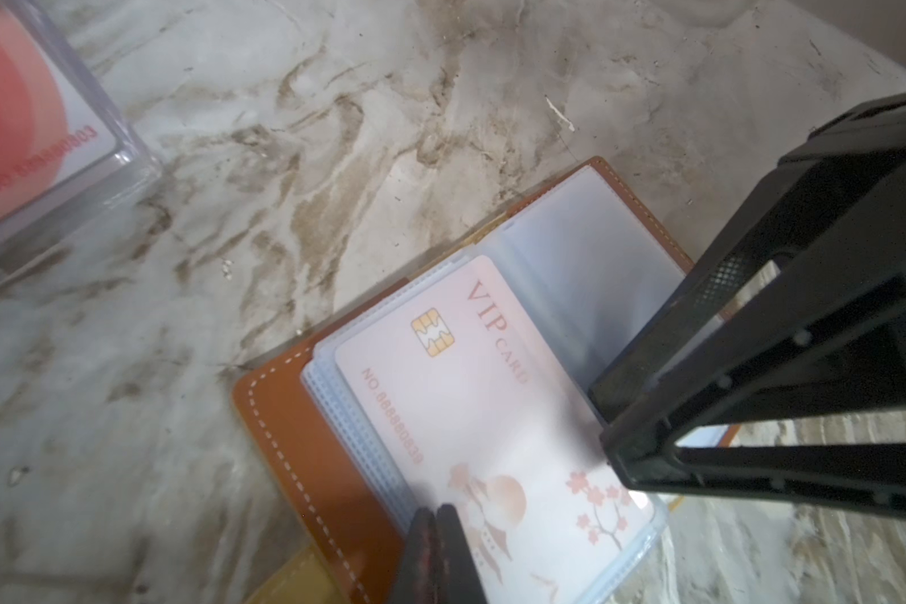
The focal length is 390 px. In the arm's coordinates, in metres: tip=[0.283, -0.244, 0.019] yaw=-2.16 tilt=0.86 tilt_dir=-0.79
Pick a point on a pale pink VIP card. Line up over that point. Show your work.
Pale pink VIP card: pixel (477, 409)
Where the gripper would land: (421, 531)
Gap right in the picture: about 0.014 m
Gap up in the picture: about 0.028 m
Picture right, in the arm's axes = (cos(yaw), sin(yaw)) = (cos(-2.16), sin(-2.16)) = (-0.556, -0.831)
Picture up, in the arm's axes = (-sin(yaw), cos(yaw)) = (0.831, -0.556)
Move = gap right * picture right + gap up * picture up = 0.014 * (-0.556, -0.831) + 0.028 * (0.831, -0.556) = (0.015, -0.027) m
New position = tip + move = (0.283, -0.244) + (0.015, -0.027) = (0.298, -0.271) m
Distance to move = sqrt(0.015^2 + (-0.027)^2) = 0.031 m
Lined up to begin with (within 0.02 m)? 0.031 >= 0.02, so no
